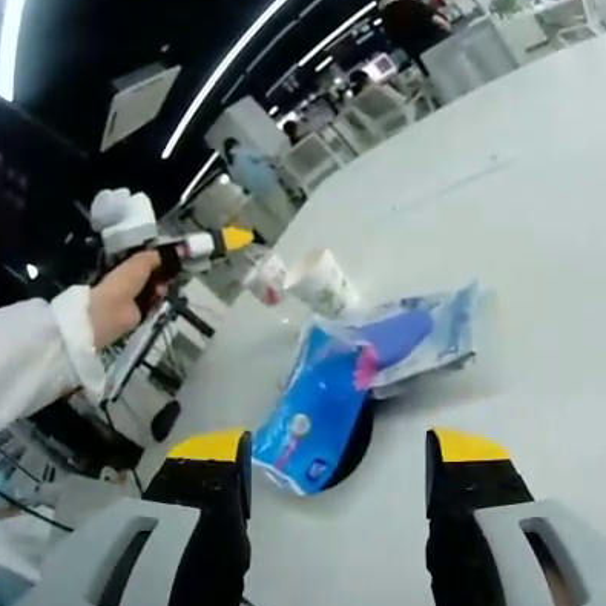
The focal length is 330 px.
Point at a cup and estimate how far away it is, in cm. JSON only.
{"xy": [318, 281], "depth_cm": 38.9}
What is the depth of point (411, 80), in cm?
268.8
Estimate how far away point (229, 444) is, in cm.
9.3
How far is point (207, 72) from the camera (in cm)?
357.0
